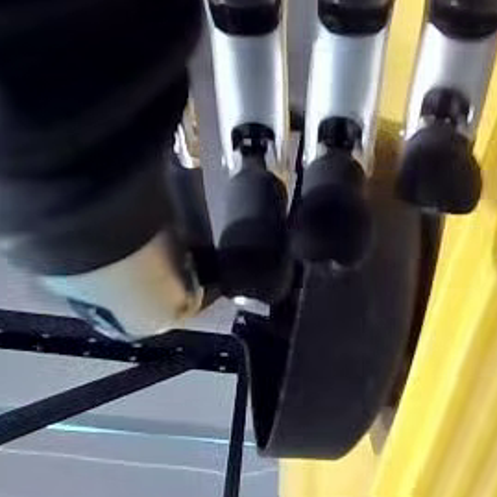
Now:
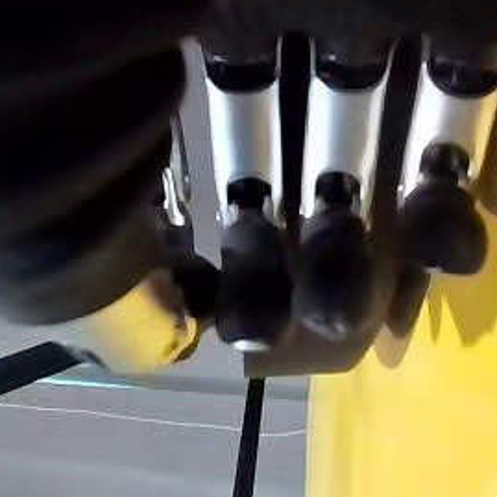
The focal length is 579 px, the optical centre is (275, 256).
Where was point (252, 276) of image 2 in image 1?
moved
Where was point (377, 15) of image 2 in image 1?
moved
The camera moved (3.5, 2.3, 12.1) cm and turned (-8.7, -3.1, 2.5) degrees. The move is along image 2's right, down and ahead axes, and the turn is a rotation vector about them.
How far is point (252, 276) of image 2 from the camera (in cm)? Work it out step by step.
Match in image 1: it moved, so can't triangulate
Estimated depth ≈ 11.3 cm
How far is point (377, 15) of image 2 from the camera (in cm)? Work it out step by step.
Match in image 1: it moved, so can't triangulate
Estimated depth ≈ 8.9 cm
